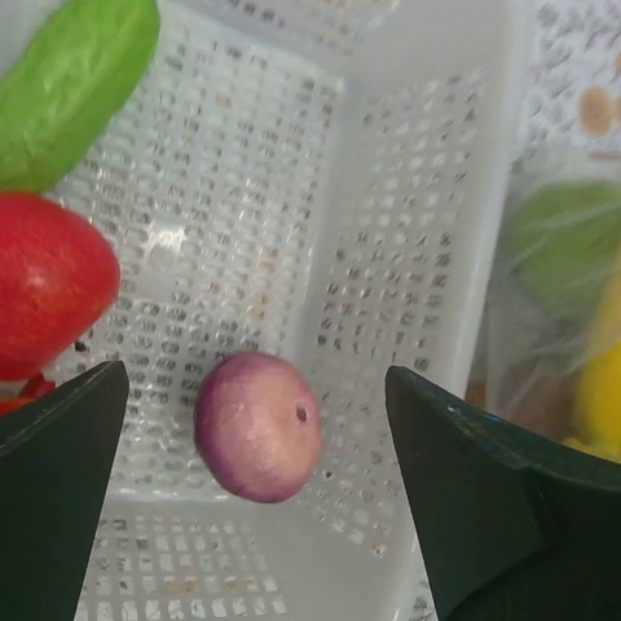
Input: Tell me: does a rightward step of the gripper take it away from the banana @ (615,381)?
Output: No.
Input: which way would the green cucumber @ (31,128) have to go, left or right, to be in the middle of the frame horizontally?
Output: right
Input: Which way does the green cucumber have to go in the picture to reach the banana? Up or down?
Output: down
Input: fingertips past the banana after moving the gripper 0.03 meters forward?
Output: No.
